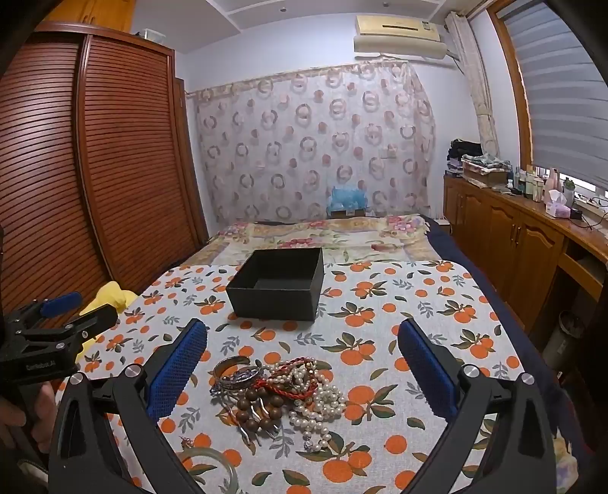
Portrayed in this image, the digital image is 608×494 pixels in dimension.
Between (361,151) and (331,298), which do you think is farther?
(361,151)

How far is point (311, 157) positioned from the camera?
2029 mm

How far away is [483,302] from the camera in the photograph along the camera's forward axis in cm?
28.6

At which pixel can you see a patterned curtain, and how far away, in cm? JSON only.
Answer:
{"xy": [315, 144], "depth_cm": 197.4}

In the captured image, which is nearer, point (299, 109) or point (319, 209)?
point (299, 109)

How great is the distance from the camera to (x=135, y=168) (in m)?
0.882

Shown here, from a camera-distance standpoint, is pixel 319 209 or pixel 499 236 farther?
pixel 319 209

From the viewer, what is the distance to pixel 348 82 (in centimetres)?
166.0

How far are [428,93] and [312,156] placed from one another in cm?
131.5

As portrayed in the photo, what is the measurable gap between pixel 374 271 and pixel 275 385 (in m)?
0.280

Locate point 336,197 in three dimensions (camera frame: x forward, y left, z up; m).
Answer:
(2.123, -0.309, 0.545)

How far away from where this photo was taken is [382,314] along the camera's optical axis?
317 mm

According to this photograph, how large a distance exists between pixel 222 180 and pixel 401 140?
5.848 ft

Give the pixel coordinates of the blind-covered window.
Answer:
[562,83]

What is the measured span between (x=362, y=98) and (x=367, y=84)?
156mm

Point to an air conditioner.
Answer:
[399, 36]

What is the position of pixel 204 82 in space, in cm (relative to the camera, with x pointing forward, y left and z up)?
(178.0, 102.4, 180.9)

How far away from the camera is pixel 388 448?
0.149m

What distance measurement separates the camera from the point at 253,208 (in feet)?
7.546

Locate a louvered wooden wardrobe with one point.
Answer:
[95, 160]

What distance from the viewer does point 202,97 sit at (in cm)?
184.0
